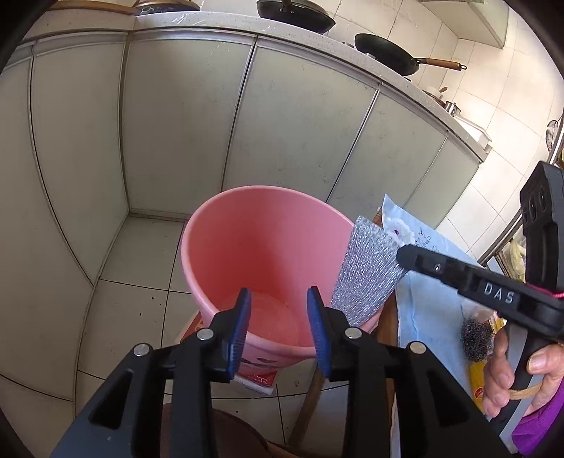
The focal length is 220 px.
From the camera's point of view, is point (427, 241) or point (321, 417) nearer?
point (427, 241)

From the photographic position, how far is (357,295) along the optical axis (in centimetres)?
18.9

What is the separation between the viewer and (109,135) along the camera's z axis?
0.435 m

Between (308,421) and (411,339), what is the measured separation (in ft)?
1.581

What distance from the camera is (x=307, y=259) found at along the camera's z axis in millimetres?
340

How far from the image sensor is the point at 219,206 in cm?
24.8

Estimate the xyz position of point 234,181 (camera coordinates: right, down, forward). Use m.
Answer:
(-0.156, -0.197, 0.715)

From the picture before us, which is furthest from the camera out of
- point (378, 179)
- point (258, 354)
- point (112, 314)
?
point (378, 179)

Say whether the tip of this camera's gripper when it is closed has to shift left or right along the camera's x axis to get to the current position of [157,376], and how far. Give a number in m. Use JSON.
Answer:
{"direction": "left", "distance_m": 0.044}

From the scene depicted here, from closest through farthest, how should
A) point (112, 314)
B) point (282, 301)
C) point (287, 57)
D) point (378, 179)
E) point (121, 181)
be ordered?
point (282, 301) < point (287, 57) < point (112, 314) < point (121, 181) < point (378, 179)

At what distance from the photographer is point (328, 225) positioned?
0.303 meters

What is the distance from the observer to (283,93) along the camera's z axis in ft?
1.691

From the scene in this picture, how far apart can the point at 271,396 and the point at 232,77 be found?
2.905 feet

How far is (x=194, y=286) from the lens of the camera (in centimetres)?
15.5

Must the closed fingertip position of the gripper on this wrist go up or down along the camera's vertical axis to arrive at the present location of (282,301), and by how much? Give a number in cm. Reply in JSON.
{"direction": "down", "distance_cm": 8.3}

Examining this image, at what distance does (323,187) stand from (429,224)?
2.372ft

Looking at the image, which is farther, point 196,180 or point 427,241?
point 196,180

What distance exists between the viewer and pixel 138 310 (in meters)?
0.533

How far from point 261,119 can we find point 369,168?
0.428m

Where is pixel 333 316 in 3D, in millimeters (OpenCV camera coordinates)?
(24, 34, 91)

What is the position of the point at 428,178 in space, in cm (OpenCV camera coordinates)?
(66.0, -27.1, 78.1)

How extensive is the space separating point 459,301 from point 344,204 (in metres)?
0.635

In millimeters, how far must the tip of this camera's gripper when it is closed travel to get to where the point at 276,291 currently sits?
277

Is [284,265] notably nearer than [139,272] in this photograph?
Yes

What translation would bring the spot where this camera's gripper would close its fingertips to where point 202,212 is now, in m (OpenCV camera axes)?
(-0.083, -0.063, 0.088)

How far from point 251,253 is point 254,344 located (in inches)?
8.43

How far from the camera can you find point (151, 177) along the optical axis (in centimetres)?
64.1
